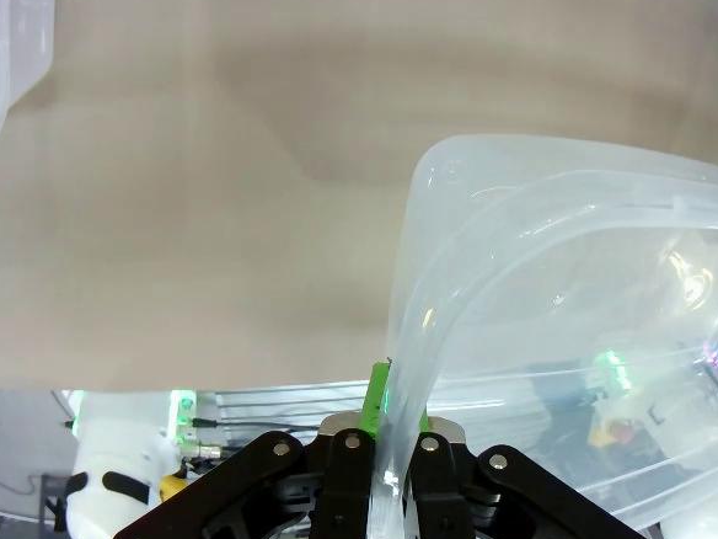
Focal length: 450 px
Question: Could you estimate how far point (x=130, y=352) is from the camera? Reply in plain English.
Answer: Around 35.0 cm.

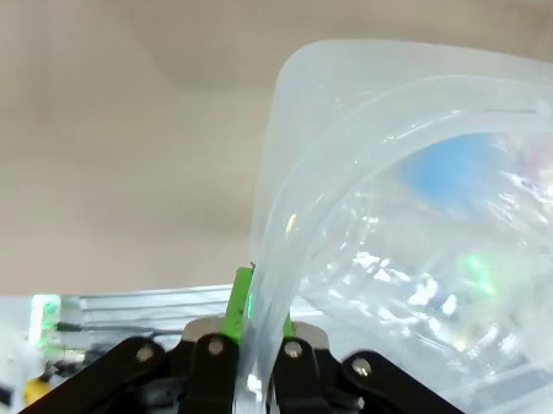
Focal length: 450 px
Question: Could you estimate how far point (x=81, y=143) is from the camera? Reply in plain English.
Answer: Around 29.0 cm.

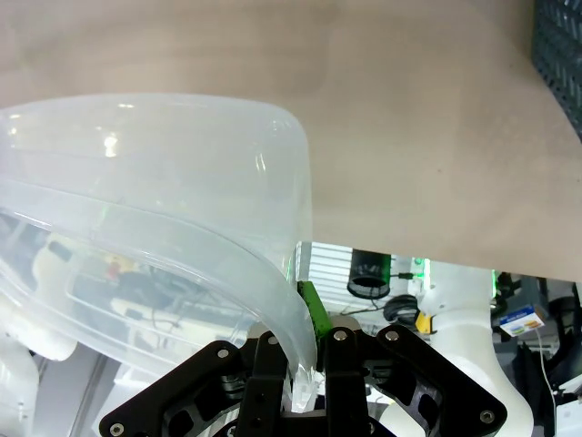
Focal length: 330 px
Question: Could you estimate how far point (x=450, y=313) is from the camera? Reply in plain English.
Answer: Around 47.3 cm.

